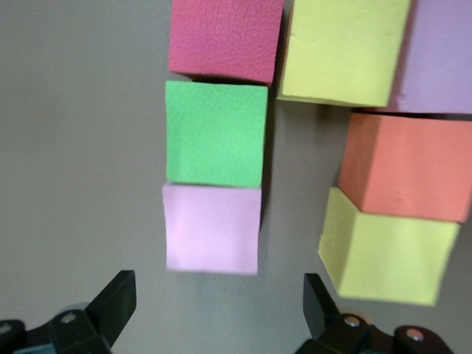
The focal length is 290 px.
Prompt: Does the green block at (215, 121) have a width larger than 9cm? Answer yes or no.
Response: no

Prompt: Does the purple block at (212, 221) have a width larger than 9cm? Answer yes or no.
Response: no

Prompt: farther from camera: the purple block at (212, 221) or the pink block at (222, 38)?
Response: the purple block

